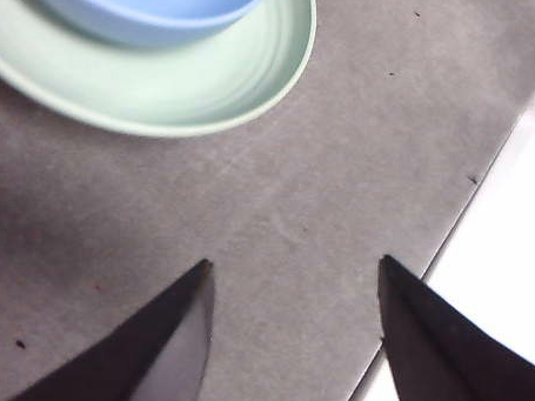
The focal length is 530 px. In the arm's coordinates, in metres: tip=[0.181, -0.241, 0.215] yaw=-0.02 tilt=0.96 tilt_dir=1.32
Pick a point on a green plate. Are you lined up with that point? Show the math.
Green plate: at (148, 81)
Going straight down, the gripper lands at: (186, 393)
Offset right in the image ≈ -0.046 m
Offset up in the image ≈ 0.178 m
Image right, in the arm's axes = (cos(yaw), sin(yaw)) = (cos(-0.02), sin(-0.02)) = (1.000, -0.020)
Image up, in the arm's axes = (-sin(yaw), cos(yaw)) = (0.020, 1.000)
Move = offset right · image right + offset up · image up = -0.046 · (1.000, -0.020) + 0.178 · (0.020, 1.000) = (-0.042, 0.179) m
Target = tip + move = (0.181, -0.241) + (-0.042, 0.179) = (0.139, -0.062) m
Length of the move = √((-0.042)² + 0.179²) = 0.184 m
Lined up (within 0.02 m)? 0.184 ≥ 0.02, so no
